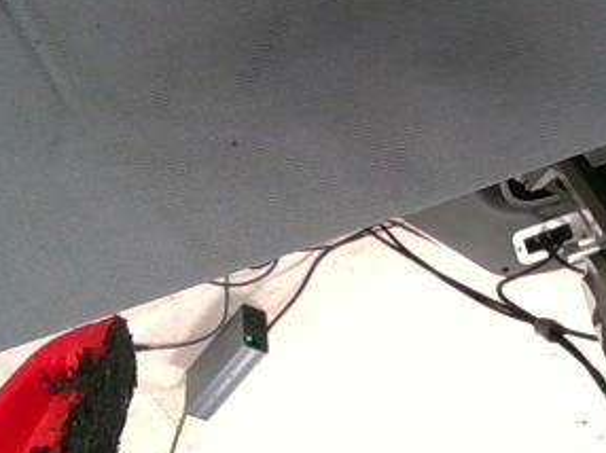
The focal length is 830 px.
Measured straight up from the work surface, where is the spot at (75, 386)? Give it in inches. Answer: It's 4.8 inches up.
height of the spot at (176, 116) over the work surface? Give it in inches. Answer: Its height is 0.0 inches.
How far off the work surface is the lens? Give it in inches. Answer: The camera is at 7.0 inches.
